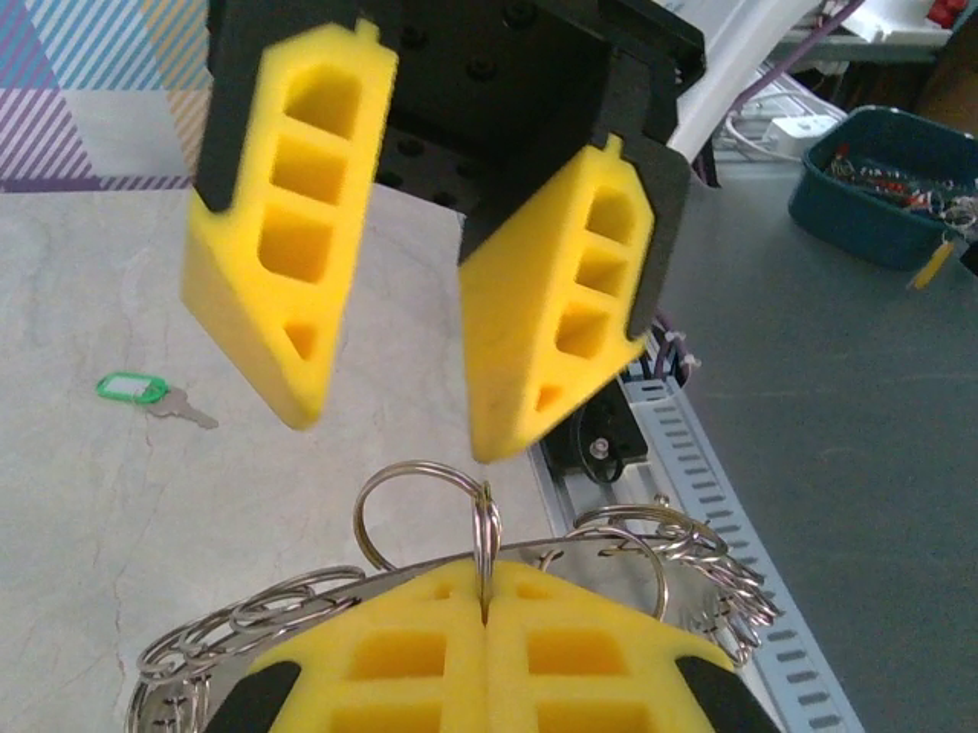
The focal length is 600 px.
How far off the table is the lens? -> 0.333 meters
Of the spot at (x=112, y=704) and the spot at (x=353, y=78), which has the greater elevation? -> The spot at (x=353, y=78)
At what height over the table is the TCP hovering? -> 0.241 meters
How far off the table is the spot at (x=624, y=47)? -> 0.291 meters
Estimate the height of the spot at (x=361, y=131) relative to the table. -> 0.287 meters
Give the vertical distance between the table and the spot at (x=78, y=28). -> 0.123 meters
